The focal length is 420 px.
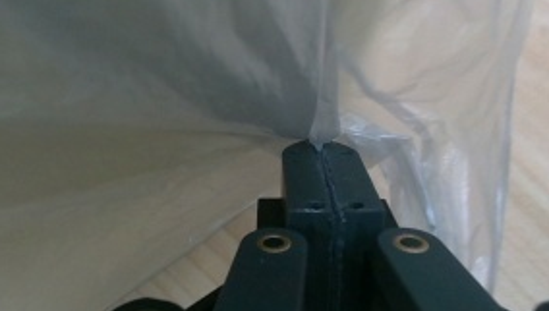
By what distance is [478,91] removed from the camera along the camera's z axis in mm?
164

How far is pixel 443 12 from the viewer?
0.174m

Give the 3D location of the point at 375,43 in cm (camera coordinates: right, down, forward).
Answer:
(4.0, -4.4, 16.4)

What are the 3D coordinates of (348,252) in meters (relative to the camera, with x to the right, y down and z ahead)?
(0.014, 0.018, 0.079)

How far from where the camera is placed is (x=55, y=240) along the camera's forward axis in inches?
5.03

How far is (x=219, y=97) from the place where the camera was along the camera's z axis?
143mm

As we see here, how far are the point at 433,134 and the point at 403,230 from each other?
8.5 cm

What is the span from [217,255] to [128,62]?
0.070m

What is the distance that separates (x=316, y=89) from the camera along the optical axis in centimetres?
13.0

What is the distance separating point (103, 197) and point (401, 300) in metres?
0.106

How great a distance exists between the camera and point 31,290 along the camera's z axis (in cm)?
11.8

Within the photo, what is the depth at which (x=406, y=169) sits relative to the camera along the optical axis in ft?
0.453

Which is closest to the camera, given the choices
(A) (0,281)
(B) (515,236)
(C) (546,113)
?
(A) (0,281)

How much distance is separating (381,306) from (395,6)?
0.131m

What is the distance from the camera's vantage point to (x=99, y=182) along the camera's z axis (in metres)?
0.140

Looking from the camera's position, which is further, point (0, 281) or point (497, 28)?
point (497, 28)

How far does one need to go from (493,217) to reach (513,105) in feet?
0.175

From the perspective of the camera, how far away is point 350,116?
5.77 inches

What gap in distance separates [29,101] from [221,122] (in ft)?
0.215

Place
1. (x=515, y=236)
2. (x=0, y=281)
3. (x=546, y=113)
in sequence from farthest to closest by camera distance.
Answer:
1. (x=546, y=113)
2. (x=515, y=236)
3. (x=0, y=281)

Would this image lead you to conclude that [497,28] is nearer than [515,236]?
No

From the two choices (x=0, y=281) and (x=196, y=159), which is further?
(x=196, y=159)

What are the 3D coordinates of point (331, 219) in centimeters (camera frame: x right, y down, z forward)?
(1.1, 1.2, 7.9)
